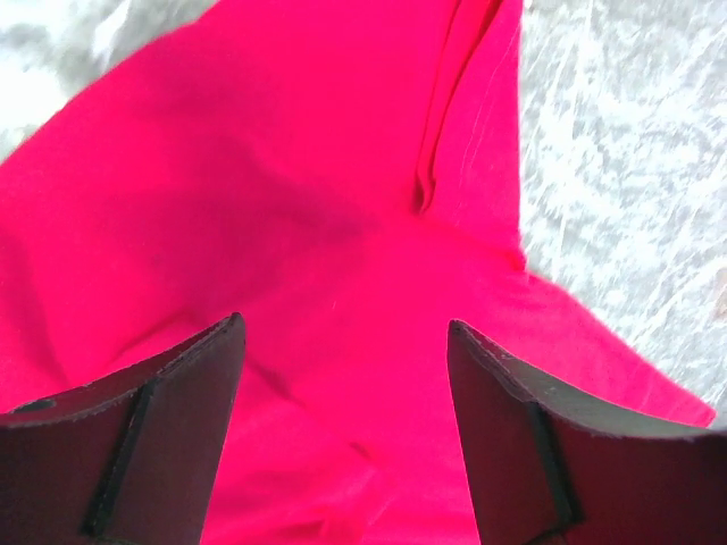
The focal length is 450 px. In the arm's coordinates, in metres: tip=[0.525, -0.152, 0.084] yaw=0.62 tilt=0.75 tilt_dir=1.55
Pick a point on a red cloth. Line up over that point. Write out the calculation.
Red cloth: pixel (299, 165)
Going straight down, the gripper lands at: (281, 276)
Error right in the image ≈ 0.009 m
Error up in the image ≈ 0.050 m
Image right, in the arm's axes = (cos(yaw), sin(yaw)) = (cos(0.62), sin(0.62)) = (0.814, 0.581)
Image up, in the arm's axes = (-sin(yaw), cos(yaw)) = (-0.581, 0.814)
Move = error right × image right + error up × image up = 0.009 × (0.814, 0.581) + 0.050 × (-0.581, 0.814) = (-0.022, 0.046) m
New position = tip + move = (0.525, -0.152) + (-0.022, 0.046) = (0.503, -0.106) m
Distance to move = √((-0.022)² + 0.046²) = 0.051 m
Lined up to begin with (within 0.02 m)? 0.051 ≥ 0.02, so no
